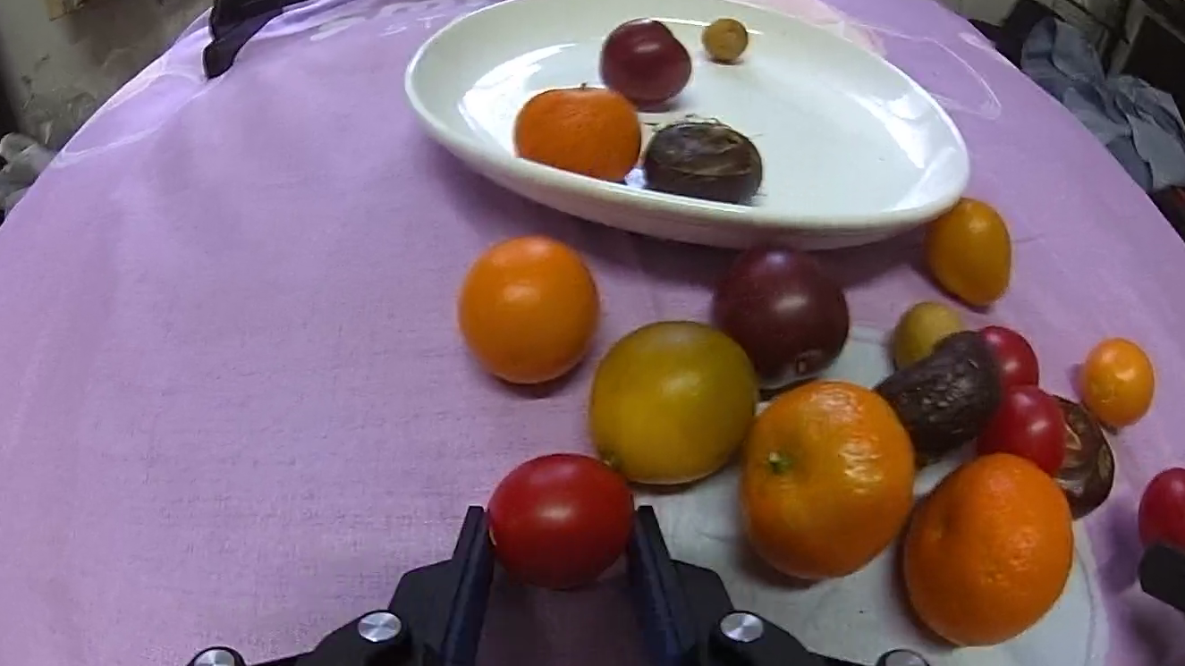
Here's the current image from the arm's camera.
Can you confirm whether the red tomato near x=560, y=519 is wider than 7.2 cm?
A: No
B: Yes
A
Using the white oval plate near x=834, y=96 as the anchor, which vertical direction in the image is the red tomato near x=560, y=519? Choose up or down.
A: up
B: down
B
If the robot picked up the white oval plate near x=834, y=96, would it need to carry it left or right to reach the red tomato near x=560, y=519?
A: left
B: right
A
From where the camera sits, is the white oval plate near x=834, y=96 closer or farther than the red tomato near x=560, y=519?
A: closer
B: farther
B
